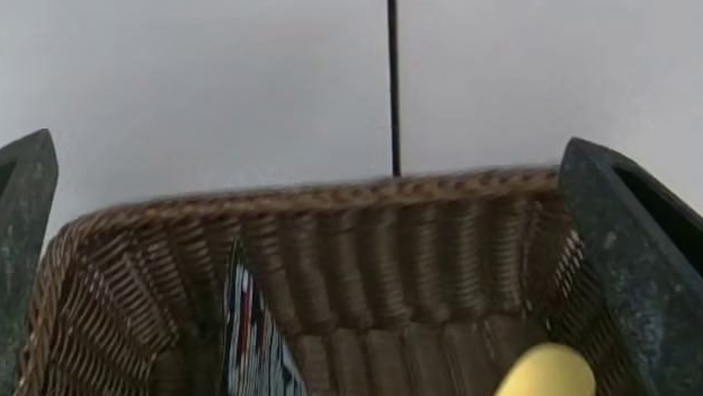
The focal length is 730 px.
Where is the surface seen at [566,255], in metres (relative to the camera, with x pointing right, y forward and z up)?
(0.109, 0.393, -0.029)

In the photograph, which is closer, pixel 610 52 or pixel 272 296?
pixel 610 52

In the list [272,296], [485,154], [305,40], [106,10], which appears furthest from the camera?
[272,296]

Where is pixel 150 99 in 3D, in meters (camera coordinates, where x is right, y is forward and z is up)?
(-0.093, 0.325, 0.045)

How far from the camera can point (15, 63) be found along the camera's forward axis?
0.302 metres

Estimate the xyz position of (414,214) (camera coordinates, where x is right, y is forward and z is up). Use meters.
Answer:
(0.030, 0.376, -0.008)

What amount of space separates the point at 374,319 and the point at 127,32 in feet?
0.723

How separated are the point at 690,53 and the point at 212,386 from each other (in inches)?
11.55

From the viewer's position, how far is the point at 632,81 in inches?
13.34

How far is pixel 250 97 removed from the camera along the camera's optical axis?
1.079 feet

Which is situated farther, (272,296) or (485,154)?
(272,296)

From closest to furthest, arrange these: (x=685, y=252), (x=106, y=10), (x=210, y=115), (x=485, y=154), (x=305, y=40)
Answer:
1. (x=685, y=252)
2. (x=106, y=10)
3. (x=305, y=40)
4. (x=210, y=115)
5. (x=485, y=154)

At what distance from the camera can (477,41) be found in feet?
1.033

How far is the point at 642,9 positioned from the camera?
0.308m

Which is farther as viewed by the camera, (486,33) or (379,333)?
(379,333)

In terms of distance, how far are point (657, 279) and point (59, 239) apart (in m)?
0.322

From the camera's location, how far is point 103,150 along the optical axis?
1.145 feet

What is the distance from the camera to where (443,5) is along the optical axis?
29.9 centimetres

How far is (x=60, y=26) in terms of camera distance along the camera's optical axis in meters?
0.289

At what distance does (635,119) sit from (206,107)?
0.657ft

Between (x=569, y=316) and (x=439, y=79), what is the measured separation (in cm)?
15.6

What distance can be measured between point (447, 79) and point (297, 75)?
0.218 feet

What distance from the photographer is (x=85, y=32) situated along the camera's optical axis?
0.292 meters
